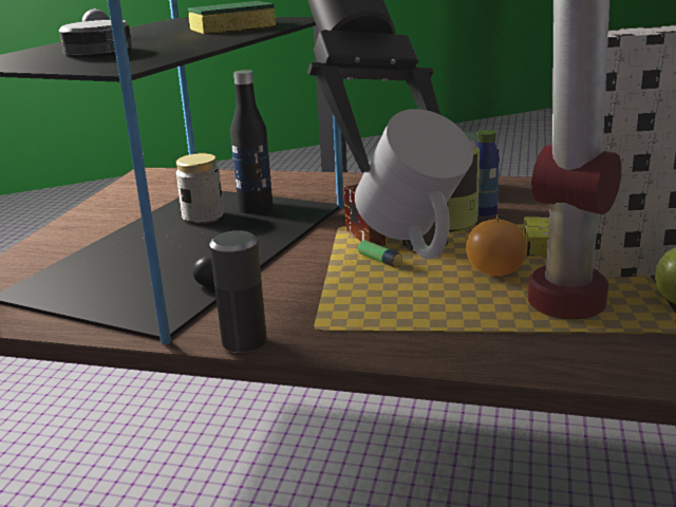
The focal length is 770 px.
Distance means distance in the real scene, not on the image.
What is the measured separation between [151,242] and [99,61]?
227 mm

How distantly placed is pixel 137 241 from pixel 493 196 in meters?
0.568

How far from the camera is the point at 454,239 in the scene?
115.1 centimetres

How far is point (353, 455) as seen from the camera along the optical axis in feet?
5.372

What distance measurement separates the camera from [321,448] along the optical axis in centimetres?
166.4

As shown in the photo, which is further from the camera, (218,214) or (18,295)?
(218,214)

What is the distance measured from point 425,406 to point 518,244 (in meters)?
0.884

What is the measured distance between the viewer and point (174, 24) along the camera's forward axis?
1.206 meters

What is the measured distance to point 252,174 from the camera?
49.43 inches

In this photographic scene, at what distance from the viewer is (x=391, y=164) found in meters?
0.572

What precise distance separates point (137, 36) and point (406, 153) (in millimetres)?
668

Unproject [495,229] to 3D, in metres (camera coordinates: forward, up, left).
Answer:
(0.995, 0.031, -0.203)

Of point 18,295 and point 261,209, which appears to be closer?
point 18,295

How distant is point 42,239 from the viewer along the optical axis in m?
1.237

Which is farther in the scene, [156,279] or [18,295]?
[18,295]

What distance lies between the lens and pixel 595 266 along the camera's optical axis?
3.274ft

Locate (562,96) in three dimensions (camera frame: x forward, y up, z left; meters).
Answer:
(0.822, 0.166, -0.238)
